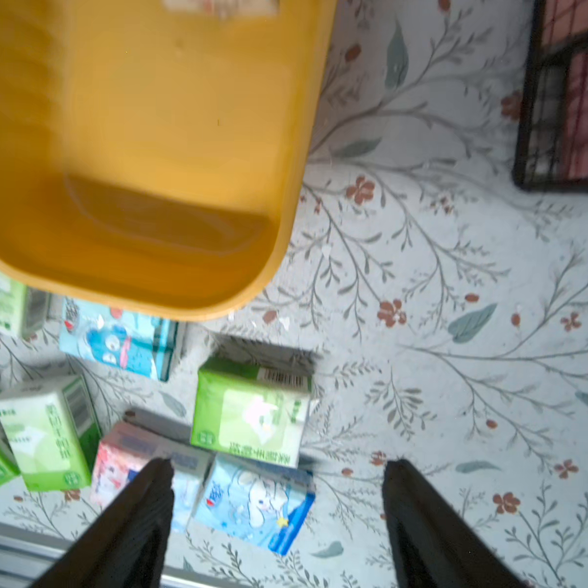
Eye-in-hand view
the lime-green packet located at (x=253, y=401) width across (inches): 2.8
the lime-green packet located at (x=253, y=401) depth from viewpoint (inches): 8.2
